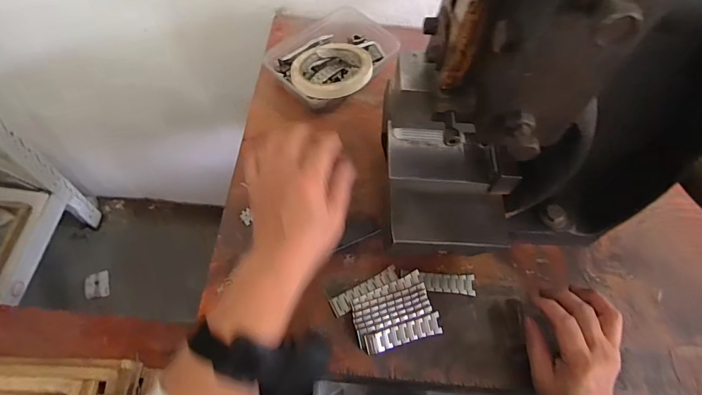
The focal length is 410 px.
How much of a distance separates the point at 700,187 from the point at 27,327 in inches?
32.33

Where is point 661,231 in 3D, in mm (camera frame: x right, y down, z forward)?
(369, 41, 483)

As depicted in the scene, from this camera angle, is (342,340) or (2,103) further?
(2,103)

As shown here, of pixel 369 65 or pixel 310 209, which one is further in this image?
pixel 369 65

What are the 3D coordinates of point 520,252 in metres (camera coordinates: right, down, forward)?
(0.193, 0.062, 0.461)

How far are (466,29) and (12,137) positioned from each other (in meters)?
0.992

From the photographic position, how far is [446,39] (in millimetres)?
280

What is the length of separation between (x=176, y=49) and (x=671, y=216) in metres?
0.750

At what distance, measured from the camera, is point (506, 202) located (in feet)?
1.311

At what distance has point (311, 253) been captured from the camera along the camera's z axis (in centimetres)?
32.2

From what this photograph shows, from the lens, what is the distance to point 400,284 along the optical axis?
0.427m

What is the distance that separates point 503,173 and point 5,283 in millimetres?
1062

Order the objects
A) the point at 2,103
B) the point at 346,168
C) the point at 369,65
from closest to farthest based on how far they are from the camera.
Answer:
1. the point at 346,168
2. the point at 369,65
3. the point at 2,103

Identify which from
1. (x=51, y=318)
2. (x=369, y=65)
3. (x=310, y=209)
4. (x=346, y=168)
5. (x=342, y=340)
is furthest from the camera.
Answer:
(x=51, y=318)

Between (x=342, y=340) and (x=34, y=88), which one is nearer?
(x=342, y=340)

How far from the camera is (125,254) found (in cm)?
117.1

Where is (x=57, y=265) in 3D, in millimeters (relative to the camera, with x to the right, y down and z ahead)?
(-779, 181, 1079)

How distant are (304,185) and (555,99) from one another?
0.184 meters

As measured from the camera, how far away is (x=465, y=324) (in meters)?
0.420

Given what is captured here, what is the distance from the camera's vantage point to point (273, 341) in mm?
314

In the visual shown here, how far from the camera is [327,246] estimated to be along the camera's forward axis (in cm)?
32.8

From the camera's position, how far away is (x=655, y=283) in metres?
0.457

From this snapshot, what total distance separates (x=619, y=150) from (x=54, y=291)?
126.6cm
